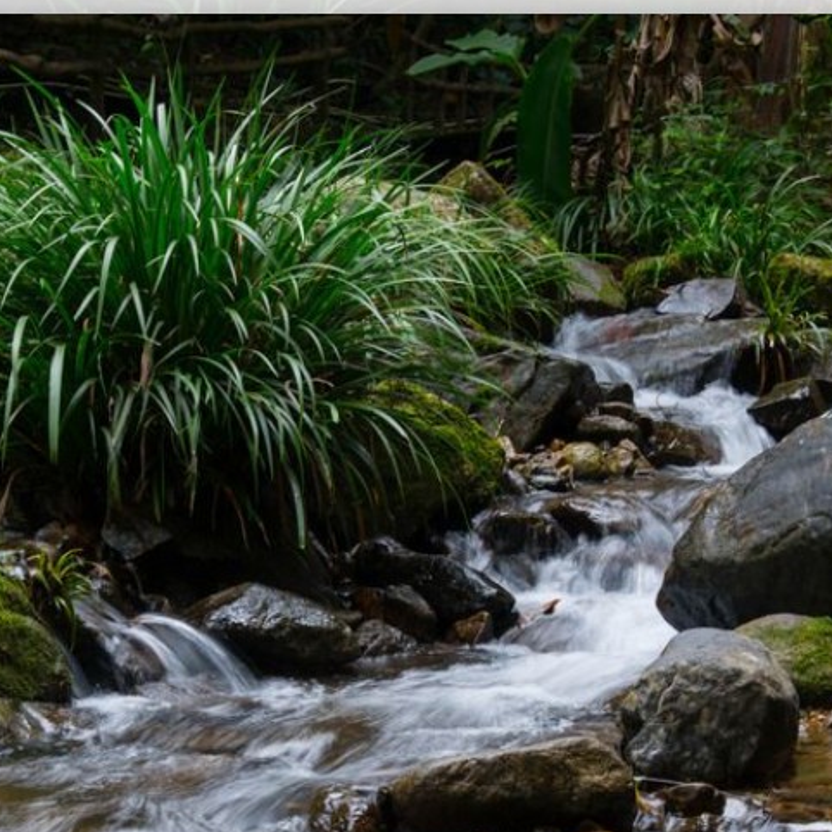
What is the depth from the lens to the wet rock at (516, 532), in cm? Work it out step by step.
Edges: (475, 530), (567, 534)
Physical span parallel to the image plane ~ 27.6 cm
Span in the image = sqrt((567 - 475)**2 + (534 - 530)**2) = 92 px
Focal length ~ 1670 px
Depth = focal length * physical span / span in the image = 1670 * 27.6 / 92 = 501.0 cm
